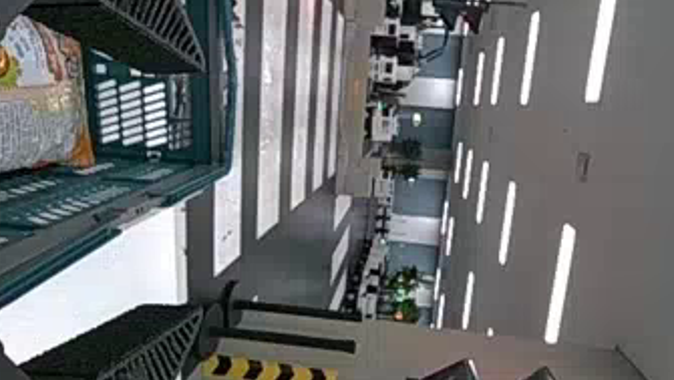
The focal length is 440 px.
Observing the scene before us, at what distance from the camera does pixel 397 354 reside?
2801 mm

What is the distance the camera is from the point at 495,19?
8632mm

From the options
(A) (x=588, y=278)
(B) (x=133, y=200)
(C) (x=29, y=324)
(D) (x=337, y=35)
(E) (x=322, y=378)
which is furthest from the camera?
(D) (x=337, y=35)

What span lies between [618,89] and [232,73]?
12.366 ft

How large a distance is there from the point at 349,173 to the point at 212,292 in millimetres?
4486

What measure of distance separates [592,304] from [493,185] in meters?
4.390

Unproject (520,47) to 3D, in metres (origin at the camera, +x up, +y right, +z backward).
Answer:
(2.227, 2.851, -6.604)

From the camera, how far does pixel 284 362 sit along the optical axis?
8.788ft

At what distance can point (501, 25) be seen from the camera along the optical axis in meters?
8.020

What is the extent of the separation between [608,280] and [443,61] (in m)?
9.879

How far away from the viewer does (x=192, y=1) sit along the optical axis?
1.377ft

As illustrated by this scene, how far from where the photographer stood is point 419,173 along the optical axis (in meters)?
12.293

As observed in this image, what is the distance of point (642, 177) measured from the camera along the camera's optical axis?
9.345ft

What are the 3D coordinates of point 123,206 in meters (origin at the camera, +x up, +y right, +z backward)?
(-0.012, -0.152, -0.321)

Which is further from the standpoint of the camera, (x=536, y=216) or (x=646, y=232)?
(x=536, y=216)

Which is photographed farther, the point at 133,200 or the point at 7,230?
the point at 133,200

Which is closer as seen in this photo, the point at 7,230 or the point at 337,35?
the point at 7,230

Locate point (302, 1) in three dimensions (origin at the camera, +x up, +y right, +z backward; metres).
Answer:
(1.732, -0.306, -3.999)

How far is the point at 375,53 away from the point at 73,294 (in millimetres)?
8935

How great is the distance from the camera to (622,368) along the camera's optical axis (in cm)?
271.0

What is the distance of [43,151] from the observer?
35.3cm

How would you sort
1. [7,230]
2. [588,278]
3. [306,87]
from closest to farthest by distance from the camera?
[7,230], [588,278], [306,87]

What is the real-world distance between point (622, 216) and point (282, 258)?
2.886 metres
